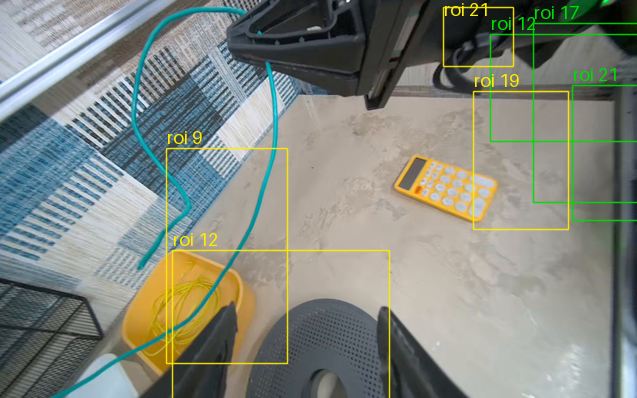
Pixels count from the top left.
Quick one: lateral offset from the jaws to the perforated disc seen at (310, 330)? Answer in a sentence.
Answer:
Centering the tool tip on the perforated disc seen at (310, 330) calls for a sideways translation of 0.9 cm to the right.
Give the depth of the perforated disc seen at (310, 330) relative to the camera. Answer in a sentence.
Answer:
The perforated disc seen at (310, 330) appears at a camera distance of 29.0 cm.
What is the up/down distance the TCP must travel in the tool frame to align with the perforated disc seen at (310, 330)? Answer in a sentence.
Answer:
The gripper's vertical error to the perforated disc seen at (310, 330), expressed in its own frame, is 19.3 cm down.
